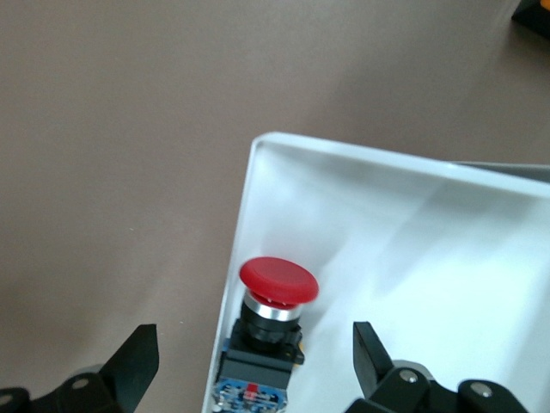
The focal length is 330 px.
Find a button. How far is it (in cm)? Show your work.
Pixel: (278, 284)
Edge pixels: (240, 271), (317, 294)
Apparent size = sqrt((317 - 240)**2 + (294 - 271)**2) = 80 px
True size ~ 3.8 cm
Distance = focal length * true size / apparent size = 330 * 3.8 / 80 = 15.7 cm
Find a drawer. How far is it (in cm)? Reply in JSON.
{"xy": [412, 259], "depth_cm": 17.1}
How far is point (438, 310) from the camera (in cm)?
17.8
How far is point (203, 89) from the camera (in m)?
0.300
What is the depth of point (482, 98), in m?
0.300
